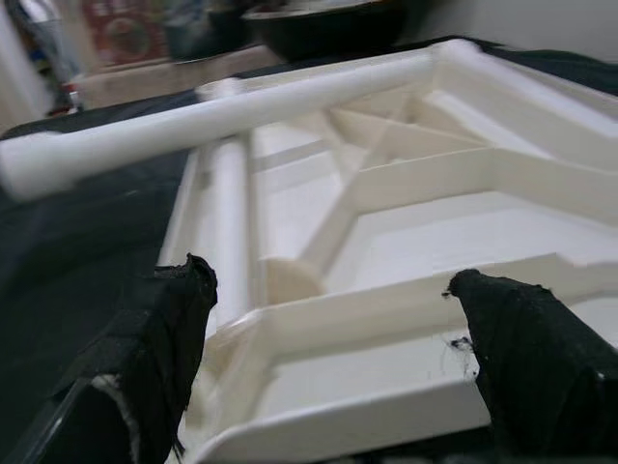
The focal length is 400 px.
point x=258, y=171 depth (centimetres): 29.7
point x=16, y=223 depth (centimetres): 30.5
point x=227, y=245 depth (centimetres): 20.6
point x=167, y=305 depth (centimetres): 7.7
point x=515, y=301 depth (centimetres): 7.8
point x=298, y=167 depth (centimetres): 29.3
